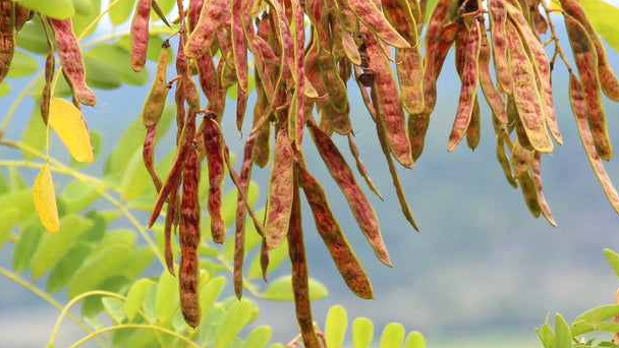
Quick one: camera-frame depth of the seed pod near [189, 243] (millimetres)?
570 millimetres
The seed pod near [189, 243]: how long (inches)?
2.9 inches
